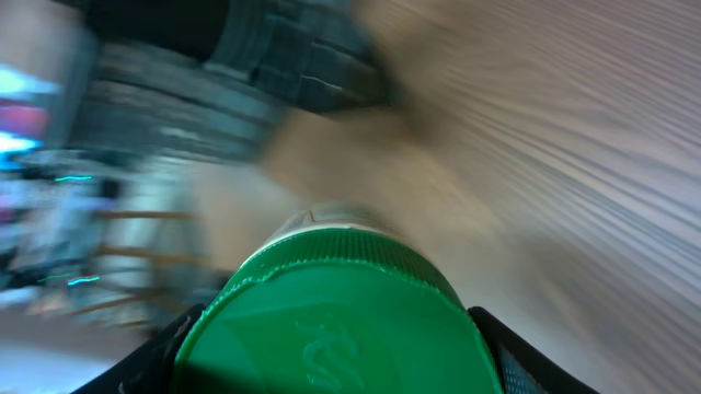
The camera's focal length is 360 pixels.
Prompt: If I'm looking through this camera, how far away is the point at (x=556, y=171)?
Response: 28.6 cm

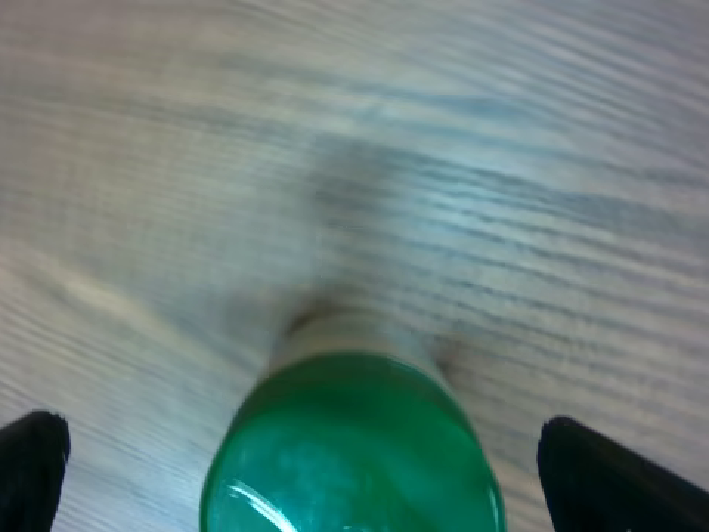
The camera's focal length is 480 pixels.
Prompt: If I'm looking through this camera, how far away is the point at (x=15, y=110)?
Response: 17.6 cm

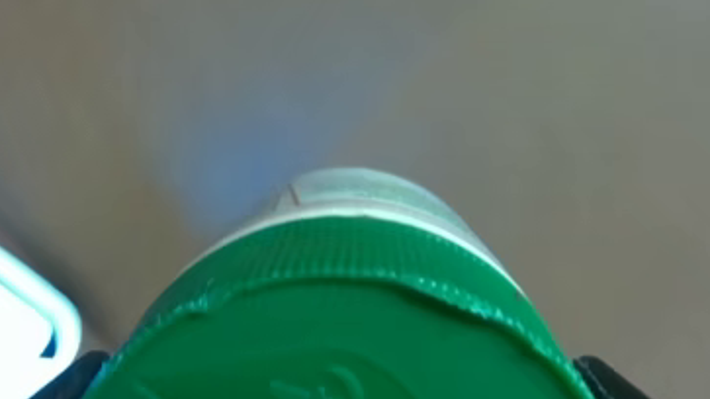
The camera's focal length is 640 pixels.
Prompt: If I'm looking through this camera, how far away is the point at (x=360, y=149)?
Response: 27.6 cm

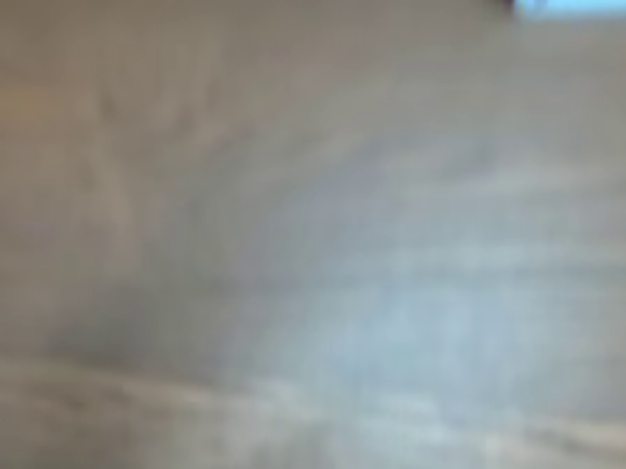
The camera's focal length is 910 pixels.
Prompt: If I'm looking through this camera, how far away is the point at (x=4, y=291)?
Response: 40.5 cm

